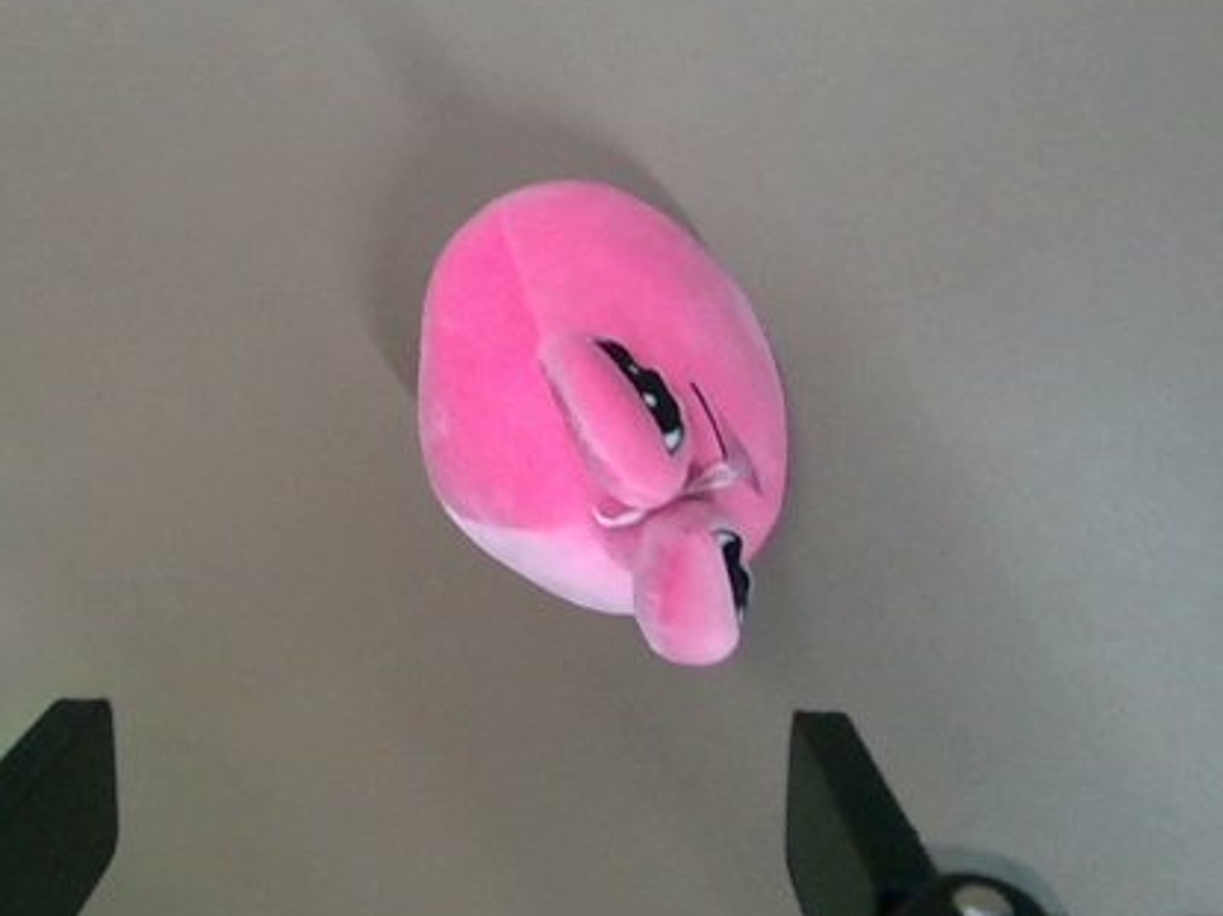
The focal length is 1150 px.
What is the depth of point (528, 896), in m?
0.632
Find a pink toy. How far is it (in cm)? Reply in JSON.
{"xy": [596, 372], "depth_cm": 36.8}
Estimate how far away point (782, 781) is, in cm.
59.0
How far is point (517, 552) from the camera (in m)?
0.443
